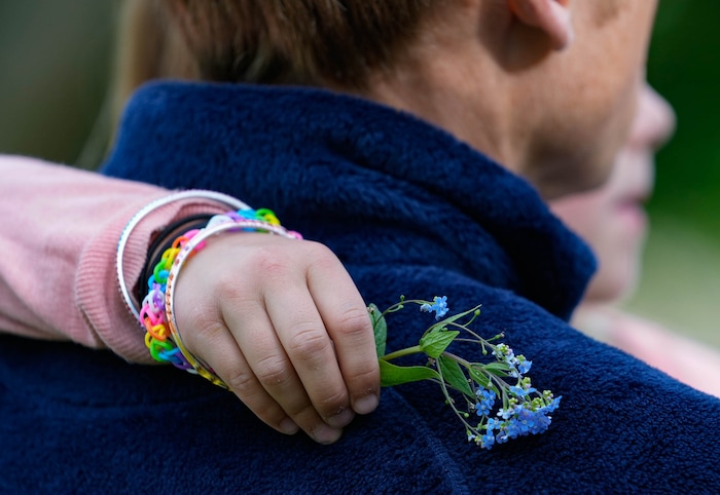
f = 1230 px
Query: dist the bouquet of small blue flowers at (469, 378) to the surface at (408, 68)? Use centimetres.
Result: 15.1
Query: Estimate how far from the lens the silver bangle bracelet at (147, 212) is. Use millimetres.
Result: 445
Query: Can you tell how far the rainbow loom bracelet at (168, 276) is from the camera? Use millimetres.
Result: 425
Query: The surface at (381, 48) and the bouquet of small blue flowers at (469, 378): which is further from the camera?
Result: surface at (381, 48)
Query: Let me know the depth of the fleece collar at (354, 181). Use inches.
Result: 18.7
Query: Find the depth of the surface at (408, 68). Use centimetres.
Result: 50.6
